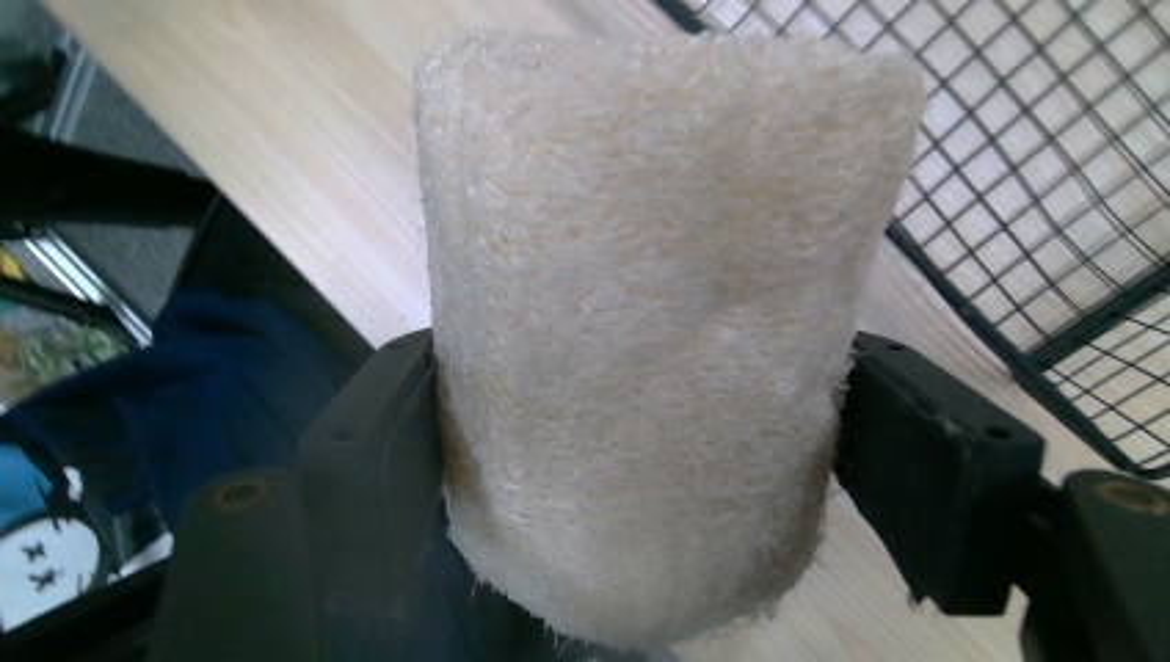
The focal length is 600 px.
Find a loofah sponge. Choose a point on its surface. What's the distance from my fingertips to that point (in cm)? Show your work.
Where the fingertips would meet: at (631, 376), depth ≈ 11.2 cm
Loofah sponge: at (663, 175), depth ≈ 5.9 cm
Forward = object depth − fingertip depth = 5.9 − 11.2 = -5.3 cm
Right of the fingertips ≈ -0.1 cm
Down from the fingertips ≈ -2.4 cm
Straight-line distance = √(forward² + right² + down²) = √((-5.3)² + (-0.1)² + (-2.4)²) = 5.8 cm
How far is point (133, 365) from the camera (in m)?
0.41
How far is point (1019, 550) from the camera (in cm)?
6.9
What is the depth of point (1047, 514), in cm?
6.7
